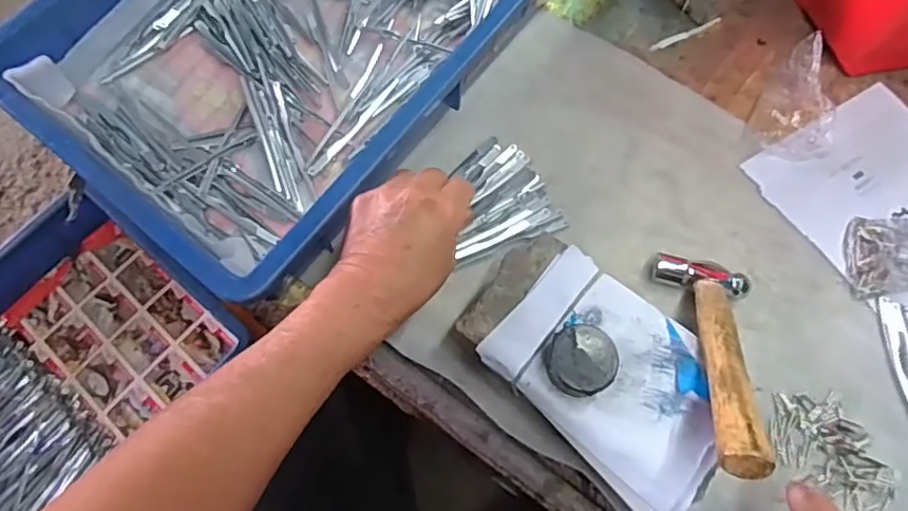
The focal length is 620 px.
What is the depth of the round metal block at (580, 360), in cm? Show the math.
Endpoints: (542, 360), (619, 360)
True span ≈ 4.5 cm
Apparent span = 619 − 542 = 77 px
Depth = focal length × true span ÷ apparent span = 620 × 4.5 ÷ 77 = 36.2 cm
